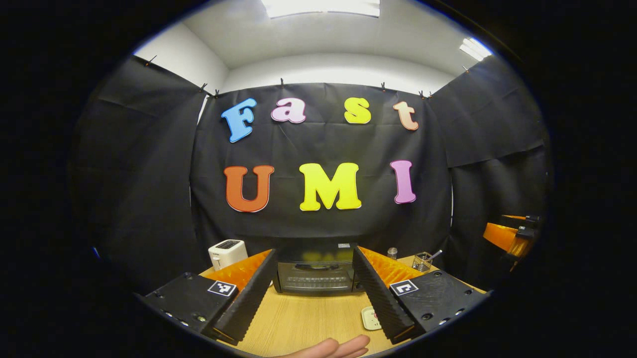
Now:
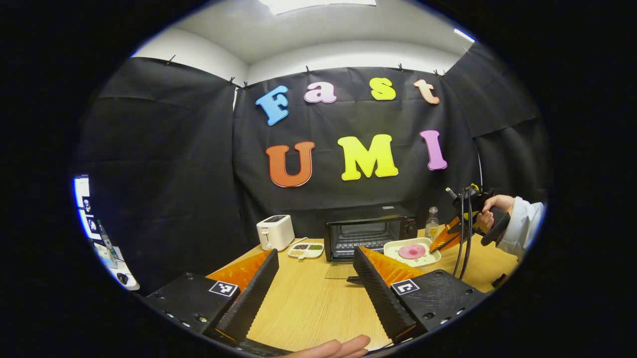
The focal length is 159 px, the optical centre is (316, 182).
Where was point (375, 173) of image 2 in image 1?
[336, 205]
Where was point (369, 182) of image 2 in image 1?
[328, 213]
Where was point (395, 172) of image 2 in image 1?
[357, 205]
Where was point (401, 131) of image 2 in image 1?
[371, 160]
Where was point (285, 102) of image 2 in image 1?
[251, 118]
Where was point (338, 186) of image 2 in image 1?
[295, 215]
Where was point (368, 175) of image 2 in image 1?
[328, 206]
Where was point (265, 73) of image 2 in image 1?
[241, 82]
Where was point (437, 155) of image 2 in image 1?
[406, 188]
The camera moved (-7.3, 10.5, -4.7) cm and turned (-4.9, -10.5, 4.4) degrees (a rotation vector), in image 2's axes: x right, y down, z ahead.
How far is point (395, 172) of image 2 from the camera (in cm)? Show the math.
In image 1: (357, 205)
Lens distortion: too large to triangulate
Depth ≈ 80.4 cm
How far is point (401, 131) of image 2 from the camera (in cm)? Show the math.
In image 1: (371, 160)
Lens distortion: too large to triangulate
Depth ≈ 81.7 cm
